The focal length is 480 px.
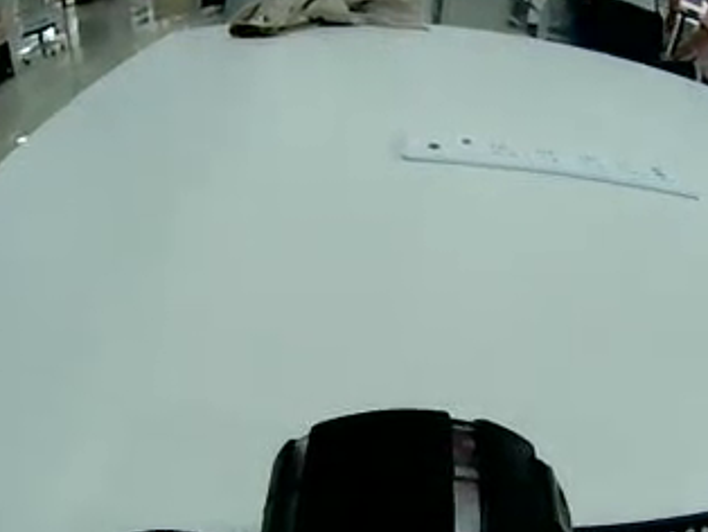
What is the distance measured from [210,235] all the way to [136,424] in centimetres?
14.1

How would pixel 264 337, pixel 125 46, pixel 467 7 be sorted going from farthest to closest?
pixel 125 46, pixel 467 7, pixel 264 337

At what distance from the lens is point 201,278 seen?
27.6 centimetres

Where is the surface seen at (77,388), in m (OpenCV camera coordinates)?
(-0.147, 0.058, 0.215)

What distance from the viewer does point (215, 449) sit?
0.631 ft

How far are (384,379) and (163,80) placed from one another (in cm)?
55.2

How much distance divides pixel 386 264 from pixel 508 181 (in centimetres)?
15.0

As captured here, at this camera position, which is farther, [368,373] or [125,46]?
[125,46]

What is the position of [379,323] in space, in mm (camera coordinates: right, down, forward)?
(13, 30, 248)

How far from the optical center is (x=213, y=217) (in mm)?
324

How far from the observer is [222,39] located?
2.442 ft

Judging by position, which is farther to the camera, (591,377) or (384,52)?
(384,52)

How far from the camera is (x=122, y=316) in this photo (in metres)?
0.253

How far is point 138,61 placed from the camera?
2.236 feet

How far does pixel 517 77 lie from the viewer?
1.979ft

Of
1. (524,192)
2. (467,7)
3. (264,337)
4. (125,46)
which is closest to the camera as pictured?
(264,337)

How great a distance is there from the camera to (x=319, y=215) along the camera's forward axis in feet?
1.062

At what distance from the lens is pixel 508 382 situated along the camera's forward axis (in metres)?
0.218

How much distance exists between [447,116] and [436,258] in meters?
0.235

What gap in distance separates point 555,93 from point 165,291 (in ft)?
1.744

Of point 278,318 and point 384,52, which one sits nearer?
point 278,318

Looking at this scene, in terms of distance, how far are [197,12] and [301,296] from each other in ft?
17.363

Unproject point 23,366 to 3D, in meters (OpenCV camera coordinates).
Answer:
(-0.195, 0.049, 0.226)
